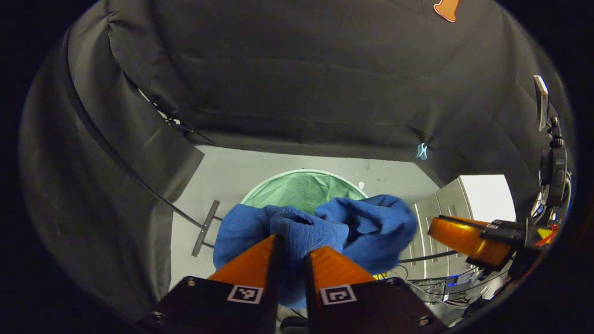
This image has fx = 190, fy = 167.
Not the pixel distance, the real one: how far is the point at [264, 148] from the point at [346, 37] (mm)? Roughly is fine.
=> 753
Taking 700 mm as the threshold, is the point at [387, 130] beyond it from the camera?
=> Yes
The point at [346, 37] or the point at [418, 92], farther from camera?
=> point at [418, 92]
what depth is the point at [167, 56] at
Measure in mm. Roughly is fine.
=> 443
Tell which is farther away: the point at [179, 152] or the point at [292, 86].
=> point at [179, 152]
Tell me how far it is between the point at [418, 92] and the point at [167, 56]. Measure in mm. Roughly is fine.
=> 1072
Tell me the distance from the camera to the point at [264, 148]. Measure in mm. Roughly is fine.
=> 1018
